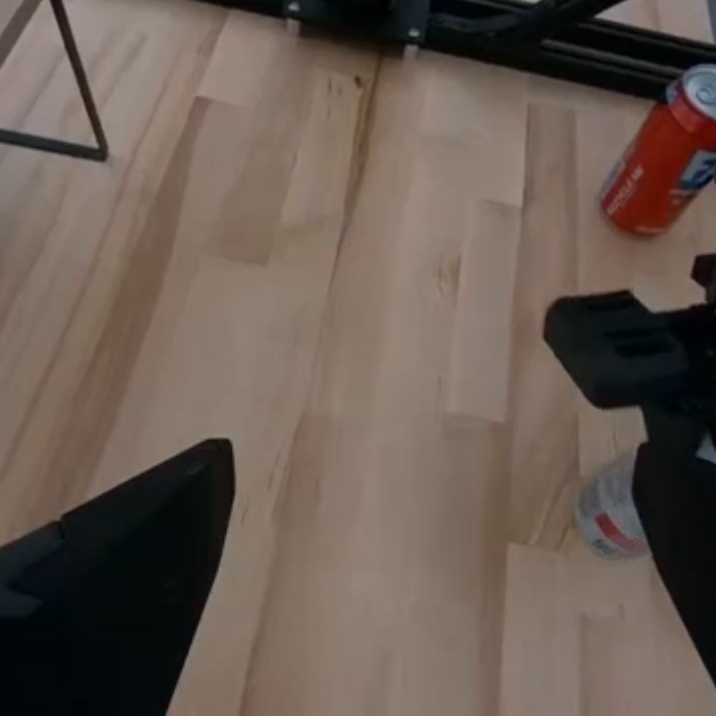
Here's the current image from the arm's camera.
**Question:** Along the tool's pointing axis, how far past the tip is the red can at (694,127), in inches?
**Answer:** 14.3

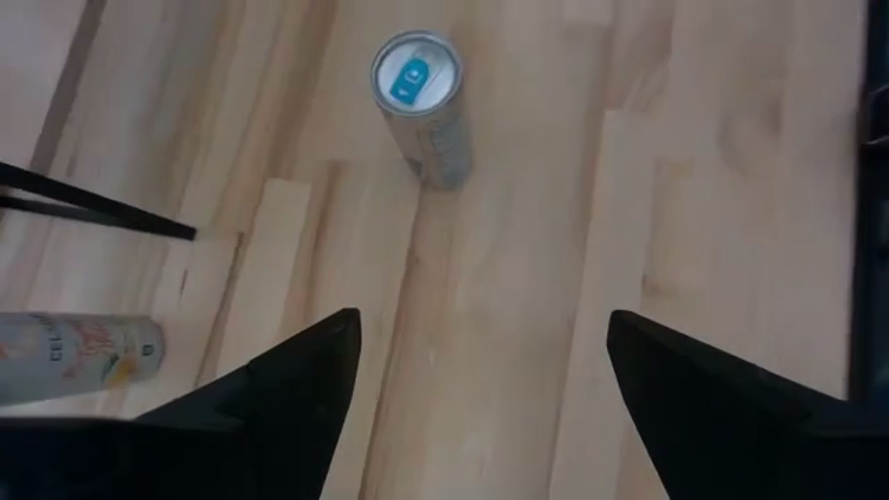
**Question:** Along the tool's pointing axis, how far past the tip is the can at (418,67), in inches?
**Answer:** 6.6

